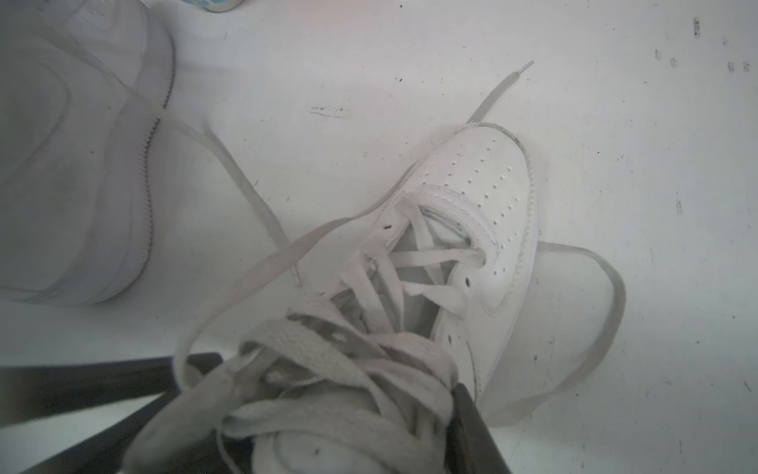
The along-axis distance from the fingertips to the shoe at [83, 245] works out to 10.3cm.
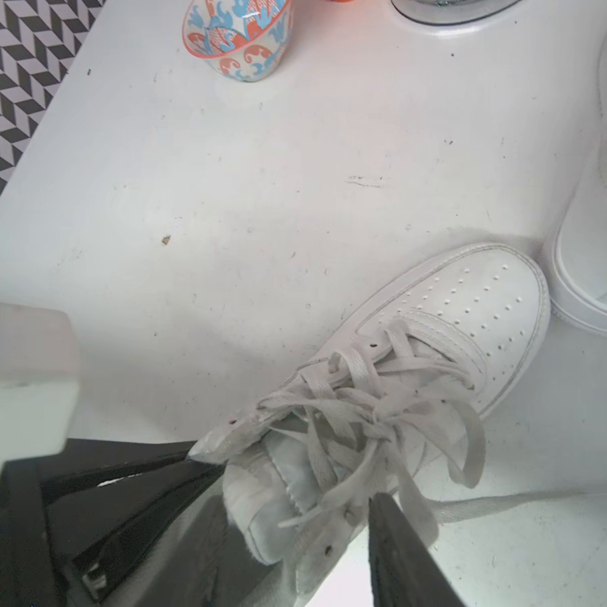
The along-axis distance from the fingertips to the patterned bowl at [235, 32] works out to 38.0cm.
